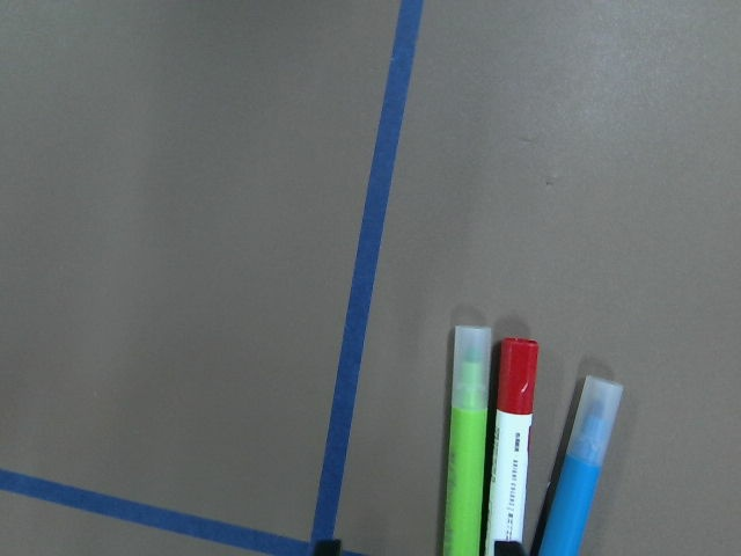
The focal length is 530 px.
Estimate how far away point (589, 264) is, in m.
0.236
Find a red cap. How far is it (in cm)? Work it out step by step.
Location: (518, 364)
Opposite edges: (513, 412), (520, 338)
Size in pixels = sqrt((520 - 513)^2 + (412 - 338)^2) = 74 px
Actual size: about 3.2 cm
Depth = focal length * actual size / size in pixels = 530 * 3.2 / 74 = 22.9 cm
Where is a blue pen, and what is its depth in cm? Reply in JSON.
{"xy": [600, 394], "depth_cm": 22.6}
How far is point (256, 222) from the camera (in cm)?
24.9
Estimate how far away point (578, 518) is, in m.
0.226
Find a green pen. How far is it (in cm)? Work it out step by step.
Location: (471, 356)
Opposite edges: (449, 440), (484, 442)
Size in pixels = sqrt((484 - 449)^2 + (442 - 440)^2) = 35 px
Actual size: about 1.5 cm
Depth = focal length * actual size / size in pixels = 530 * 1.5 / 35 = 22.7 cm
